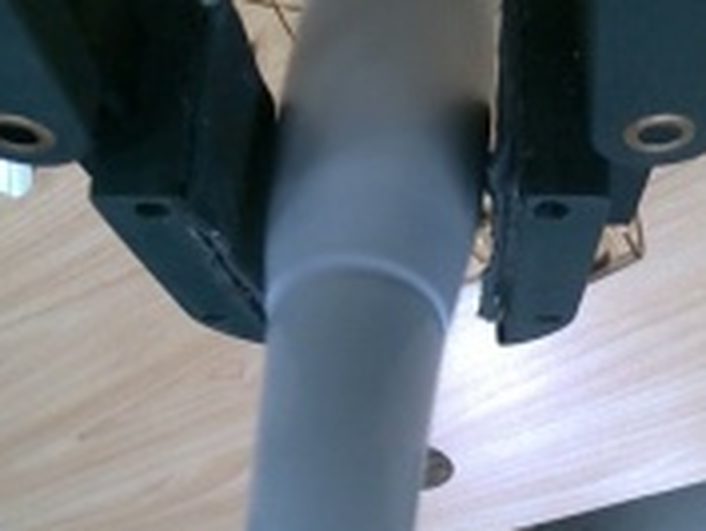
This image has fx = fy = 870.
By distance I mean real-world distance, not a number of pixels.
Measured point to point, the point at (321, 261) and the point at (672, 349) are 262 millimeters apart.
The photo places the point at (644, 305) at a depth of 297 millimeters.
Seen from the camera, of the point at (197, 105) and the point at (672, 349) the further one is the point at (672, 349).
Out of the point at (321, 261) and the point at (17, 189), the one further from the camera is the point at (17, 189).
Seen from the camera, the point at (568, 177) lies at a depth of 73 millimeters.
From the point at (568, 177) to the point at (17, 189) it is 240 millimeters.
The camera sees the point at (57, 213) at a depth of 302 millimeters.
